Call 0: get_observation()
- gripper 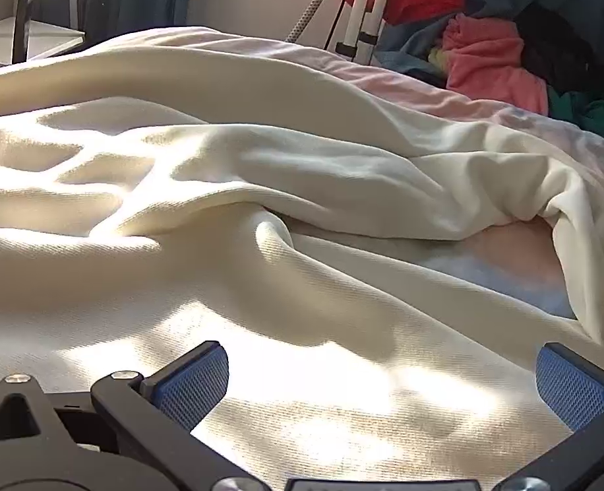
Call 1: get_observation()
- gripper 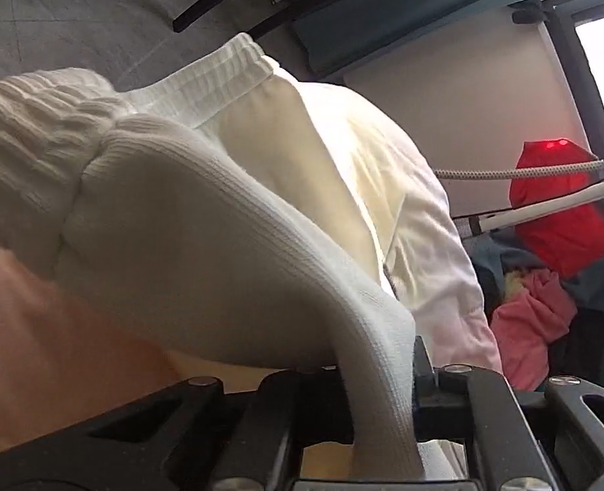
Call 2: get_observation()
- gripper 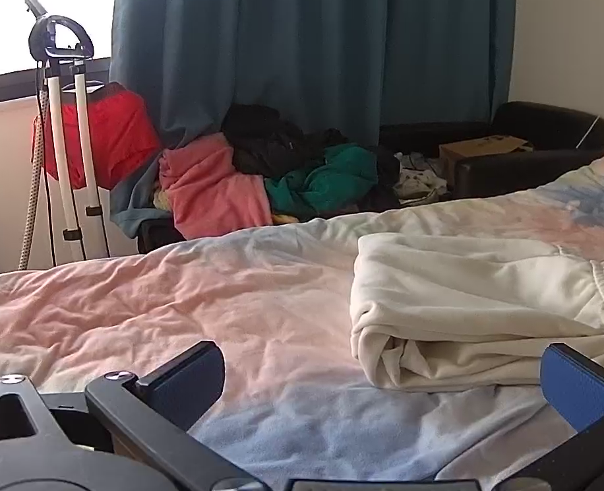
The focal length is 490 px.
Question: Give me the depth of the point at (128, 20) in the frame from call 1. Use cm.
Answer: 120.1 cm

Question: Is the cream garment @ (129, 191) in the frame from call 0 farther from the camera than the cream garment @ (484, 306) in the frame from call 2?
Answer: nope

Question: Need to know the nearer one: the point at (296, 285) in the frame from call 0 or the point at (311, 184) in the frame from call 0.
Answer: the point at (296, 285) in the frame from call 0

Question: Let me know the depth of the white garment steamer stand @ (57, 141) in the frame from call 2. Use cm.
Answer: 109.1 cm

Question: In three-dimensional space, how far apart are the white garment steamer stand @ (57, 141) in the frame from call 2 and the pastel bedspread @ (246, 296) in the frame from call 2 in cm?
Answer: 77.6 cm

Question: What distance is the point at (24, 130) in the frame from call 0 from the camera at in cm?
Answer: 31.5 cm

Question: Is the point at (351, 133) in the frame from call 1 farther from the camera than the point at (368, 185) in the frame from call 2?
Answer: nope

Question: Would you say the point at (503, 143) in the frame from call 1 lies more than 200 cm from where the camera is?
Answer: nope

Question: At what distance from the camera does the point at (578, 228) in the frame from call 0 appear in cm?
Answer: 31.9 cm

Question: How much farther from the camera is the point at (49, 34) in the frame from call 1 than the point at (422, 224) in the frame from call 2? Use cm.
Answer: 16.8 cm

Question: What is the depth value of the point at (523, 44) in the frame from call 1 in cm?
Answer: 148.3 cm

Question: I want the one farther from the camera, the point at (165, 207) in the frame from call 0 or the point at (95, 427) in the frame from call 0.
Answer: the point at (165, 207) in the frame from call 0

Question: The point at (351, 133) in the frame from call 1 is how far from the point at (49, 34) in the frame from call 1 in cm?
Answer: 88.6 cm

